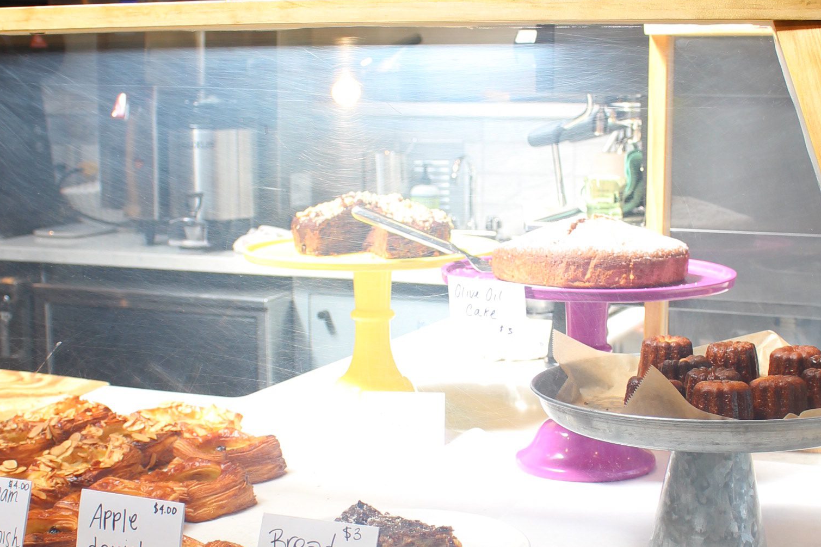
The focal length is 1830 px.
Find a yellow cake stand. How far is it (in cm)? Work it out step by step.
Location: (366, 304)
Edge pixels: (289, 236), (414, 388)
Apparent size = sqrt((414 - 289)**2 + (388 - 236)**2) = 197 px
Real size ~ 19.6 cm
Depth = focal length * real size / apparent size = 1830 * 19.6 / 197 = 182.1 cm
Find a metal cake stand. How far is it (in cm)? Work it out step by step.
Location: (706, 474)
Edge pixels: (537, 396), (755, 493)
Apparent size = sqrt((755 - 537)**2 + (493 - 396)**2) = 239 px
Real size ~ 20.2 cm
Depth = focal length * real size / apparent size = 1830 * 20.2 / 239 = 154.7 cm
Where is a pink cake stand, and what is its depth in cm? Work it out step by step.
Location: (593, 331)
Edge pixels: (563, 478), (691, 260)
Apparent size = sqrt((691 - 563)**2 + (478 - 260)**2) = 253 px
Real size ~ 24.8 cm
Depth = focal length * real size / apparent size = 1830 * 24.8 / 253 = 179.4 cm
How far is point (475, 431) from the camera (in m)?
1.841
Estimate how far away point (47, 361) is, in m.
1.950
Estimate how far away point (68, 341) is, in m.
1.926
